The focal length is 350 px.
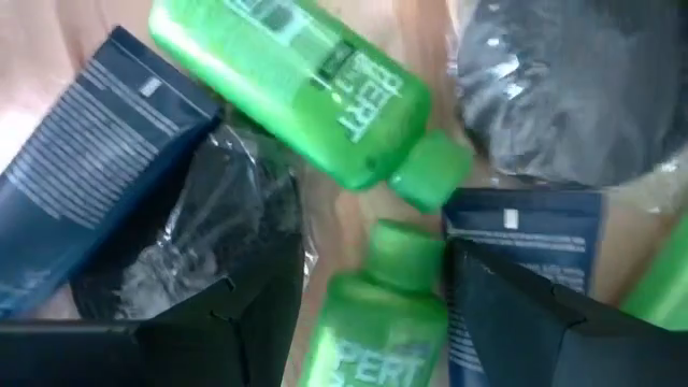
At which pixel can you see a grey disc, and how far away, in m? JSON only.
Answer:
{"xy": [569, 97], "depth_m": 0.100}

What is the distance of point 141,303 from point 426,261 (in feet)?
0.305

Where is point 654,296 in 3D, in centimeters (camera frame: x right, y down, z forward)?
(8.9, 2.9, 9.9)

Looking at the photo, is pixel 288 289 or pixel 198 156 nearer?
pixel 288 289

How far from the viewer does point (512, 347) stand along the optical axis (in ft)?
0.238

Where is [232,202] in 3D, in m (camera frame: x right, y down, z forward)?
(-0.036, 0.002, 0.110)

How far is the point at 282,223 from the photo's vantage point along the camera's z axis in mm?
114

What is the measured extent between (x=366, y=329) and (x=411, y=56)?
0.085 m

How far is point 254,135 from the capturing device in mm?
110

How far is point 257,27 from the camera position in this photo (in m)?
0.092

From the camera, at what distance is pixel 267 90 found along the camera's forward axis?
3.69 inches

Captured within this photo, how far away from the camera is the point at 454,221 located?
4.20 inches

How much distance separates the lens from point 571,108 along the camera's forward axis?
100 millimetres

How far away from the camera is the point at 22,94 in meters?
0.126

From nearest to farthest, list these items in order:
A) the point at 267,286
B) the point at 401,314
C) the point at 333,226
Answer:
the point at 267,286
the point at 401,314
the point at 333,226

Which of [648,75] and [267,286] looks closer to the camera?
[267,286]

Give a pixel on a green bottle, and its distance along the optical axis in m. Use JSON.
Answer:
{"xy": [375, 321], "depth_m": 0.094}

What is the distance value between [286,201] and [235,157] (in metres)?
0.021

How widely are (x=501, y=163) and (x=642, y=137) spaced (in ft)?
0.134
